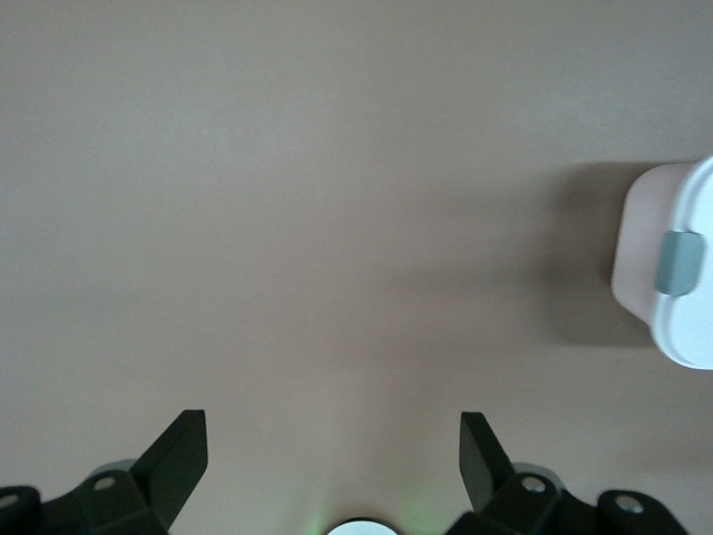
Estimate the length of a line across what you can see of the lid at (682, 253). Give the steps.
True span ≈ 19.3 cm
Edge pixels: (682, 184), (682, 365)
Span in the image = 365 − 184 = 181 px
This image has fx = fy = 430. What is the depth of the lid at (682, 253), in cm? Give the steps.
Depth = focal length × true span ÷ span in the image = 430 × 19.3 ÷ 181 = 45.9 cm
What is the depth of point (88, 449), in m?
0.68
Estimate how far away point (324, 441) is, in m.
0.67
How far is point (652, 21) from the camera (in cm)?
51.9
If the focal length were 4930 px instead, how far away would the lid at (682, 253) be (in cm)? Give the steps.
Depth = focal length × true span ÷ span in the image = 4930 × 19.3 ÷ 181 = 525.7 cm
